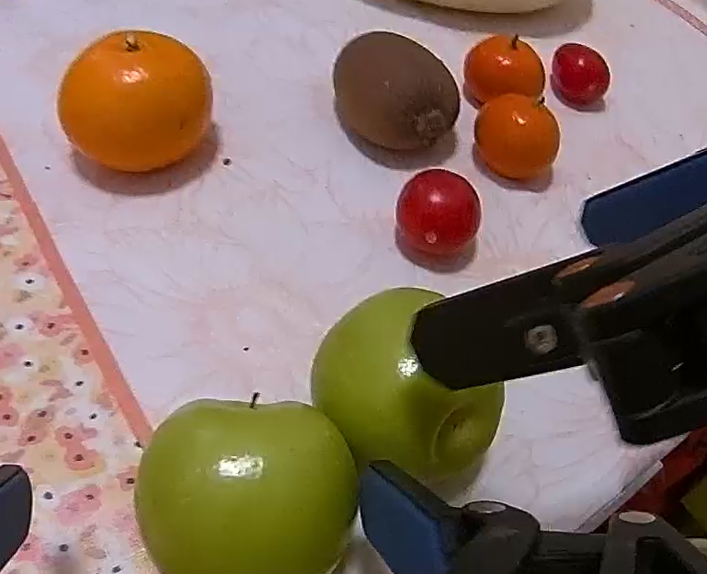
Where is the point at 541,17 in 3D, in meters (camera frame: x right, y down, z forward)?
(0.123, -0.164, 0.390)

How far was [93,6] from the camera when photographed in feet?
1.14

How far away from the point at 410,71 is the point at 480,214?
0.221ft

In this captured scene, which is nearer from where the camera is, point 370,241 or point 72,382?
point 72,382

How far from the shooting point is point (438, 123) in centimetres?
27.0

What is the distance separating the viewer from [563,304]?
0.11 m

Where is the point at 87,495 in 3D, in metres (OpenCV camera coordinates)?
(-0.075, 0.060, 0.179)

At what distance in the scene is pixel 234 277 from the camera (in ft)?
0.78

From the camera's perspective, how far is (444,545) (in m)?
0.11

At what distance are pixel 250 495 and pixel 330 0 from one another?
1.004 feet

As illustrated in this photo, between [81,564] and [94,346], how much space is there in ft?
0.24

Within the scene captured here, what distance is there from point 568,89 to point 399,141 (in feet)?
0.38

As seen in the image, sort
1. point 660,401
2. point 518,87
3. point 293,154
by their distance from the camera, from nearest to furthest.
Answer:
1. point 660,401
2. point 293,154
3. point 518,87

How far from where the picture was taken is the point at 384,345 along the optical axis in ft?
0.56

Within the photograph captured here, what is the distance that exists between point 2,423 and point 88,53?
0.14 m

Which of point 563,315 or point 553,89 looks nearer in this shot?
point 563,315

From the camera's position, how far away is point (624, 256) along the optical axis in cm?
10.1

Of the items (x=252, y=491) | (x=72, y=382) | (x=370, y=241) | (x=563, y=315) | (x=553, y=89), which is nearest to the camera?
(x=563, y=315)

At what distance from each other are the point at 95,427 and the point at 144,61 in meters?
0.14

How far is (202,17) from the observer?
344mm

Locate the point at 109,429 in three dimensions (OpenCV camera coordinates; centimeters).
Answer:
(-7.3, 4.3, 19.5)

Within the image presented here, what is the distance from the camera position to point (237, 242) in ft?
0.81
